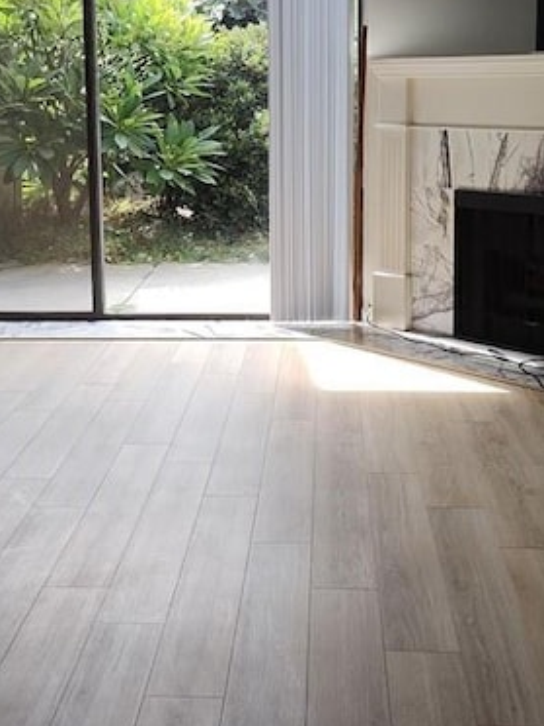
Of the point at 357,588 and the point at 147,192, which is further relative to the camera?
the point at 147,192

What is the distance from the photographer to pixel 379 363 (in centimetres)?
487

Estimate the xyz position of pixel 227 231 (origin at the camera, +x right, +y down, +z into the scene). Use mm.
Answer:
(-285, -843, 6767)

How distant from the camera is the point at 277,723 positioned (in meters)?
2.26

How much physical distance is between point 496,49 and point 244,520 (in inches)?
119

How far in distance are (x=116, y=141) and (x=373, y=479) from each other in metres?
3.33

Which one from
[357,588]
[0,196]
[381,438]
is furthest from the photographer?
[0,196]

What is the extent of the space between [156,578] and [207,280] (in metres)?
3.92

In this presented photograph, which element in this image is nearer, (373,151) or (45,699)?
(45,699)

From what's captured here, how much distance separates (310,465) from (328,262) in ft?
6.90

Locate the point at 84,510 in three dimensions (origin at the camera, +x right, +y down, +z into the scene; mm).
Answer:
(-567, 436, 3314)

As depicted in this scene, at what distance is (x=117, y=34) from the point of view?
19.7ft

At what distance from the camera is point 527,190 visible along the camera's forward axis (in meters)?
4.84

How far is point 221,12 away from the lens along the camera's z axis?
6512mm

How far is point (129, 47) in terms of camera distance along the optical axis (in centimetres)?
611

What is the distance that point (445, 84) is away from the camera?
4.98 metres

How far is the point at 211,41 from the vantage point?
6471mm

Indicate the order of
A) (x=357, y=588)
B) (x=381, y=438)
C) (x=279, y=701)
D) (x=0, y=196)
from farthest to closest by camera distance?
(x=0, y=196) > (x=381, y=438) > (x=357, y=588) > (x=279, y=701)

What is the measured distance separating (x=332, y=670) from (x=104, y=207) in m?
4.09

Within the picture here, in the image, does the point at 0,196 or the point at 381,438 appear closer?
the point at 381,438

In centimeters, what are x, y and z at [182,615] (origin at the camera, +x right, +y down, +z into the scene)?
(-22, 60, 268)

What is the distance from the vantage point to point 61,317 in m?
5.81

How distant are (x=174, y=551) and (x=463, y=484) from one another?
993 mm
